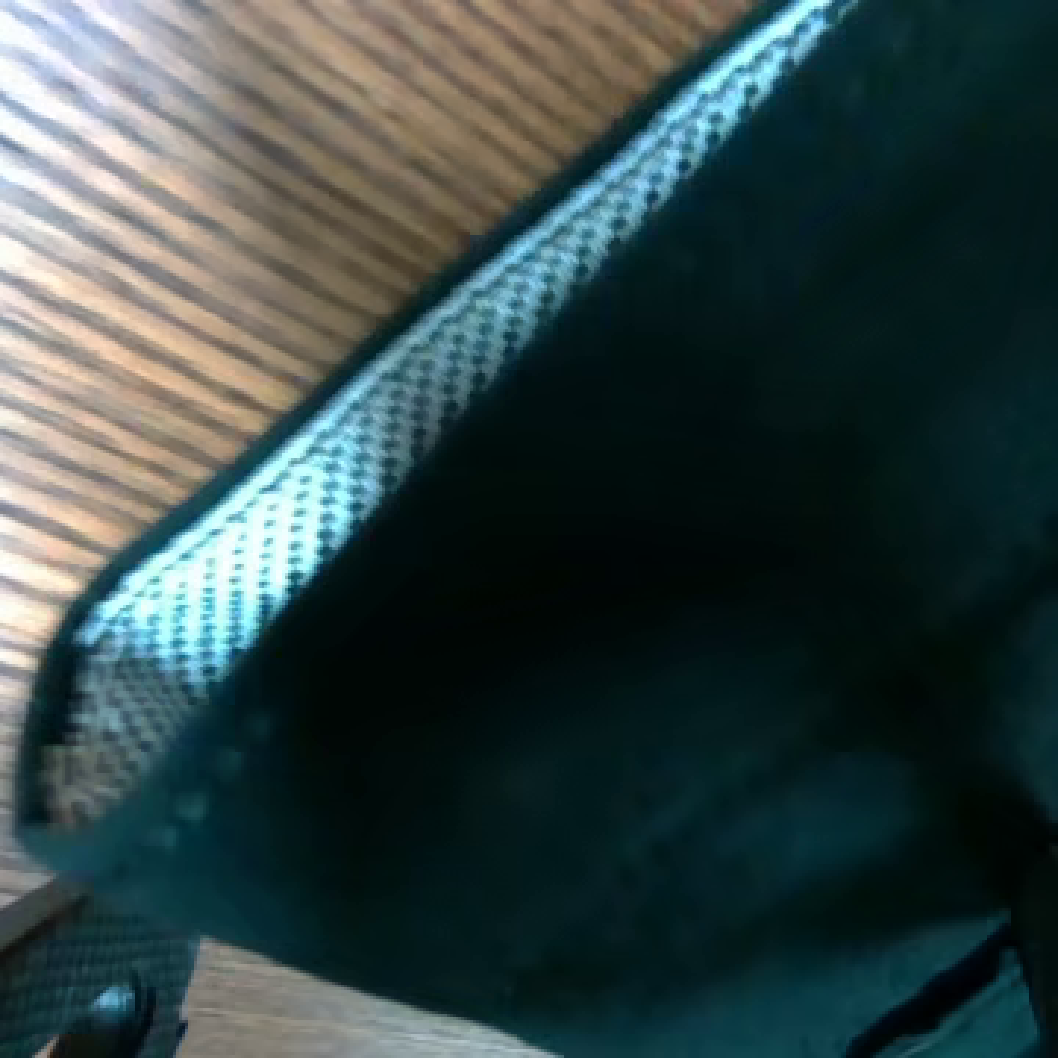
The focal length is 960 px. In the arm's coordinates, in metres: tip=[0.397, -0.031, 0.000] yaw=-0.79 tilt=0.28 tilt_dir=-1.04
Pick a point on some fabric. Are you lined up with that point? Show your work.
Fabric: at (1000, 465)
Spot straight below the gripper: (583, 810)
Error right in the image ≈ 0.042 m
Error up in the image ≈ 0.036 m
Image right, in the arm's axes = (cos(yaw), sin(yaw)) = (cos(-0.79), sin(-0.79)) = (0.704, -0.710)
Image up, in the arm's axes = (-sin(yaw), cos(yaw)) = (0.710, 0.704)
Move = error right × image right + error up × image up = 0.042 × (0.704, -0.710) + 0.036 × (0.710, 0.704) = (0.055, -0.004) m
Goal = tip + move = (0.397, -0.031) + (0.055, -0.004) = (0.452, -0.035) m
Length of the move = √(0.055² + (-0.004)²) = 0.055 m
Lined up (within 0.02 m)? 0.055 ≥ 0.02, so no
